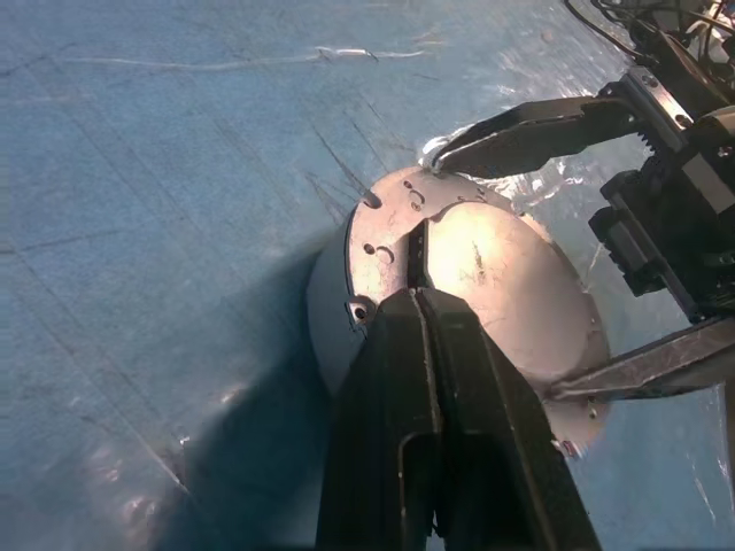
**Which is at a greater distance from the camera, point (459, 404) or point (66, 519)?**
Point (66, 519)

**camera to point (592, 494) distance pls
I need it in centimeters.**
16.8 centimeters

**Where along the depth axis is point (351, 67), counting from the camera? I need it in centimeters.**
21.9 centimeters

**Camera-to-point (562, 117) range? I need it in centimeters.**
15.7 centimeters

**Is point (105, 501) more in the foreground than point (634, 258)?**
Yep

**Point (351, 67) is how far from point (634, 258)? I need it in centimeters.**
15.2 centimeters

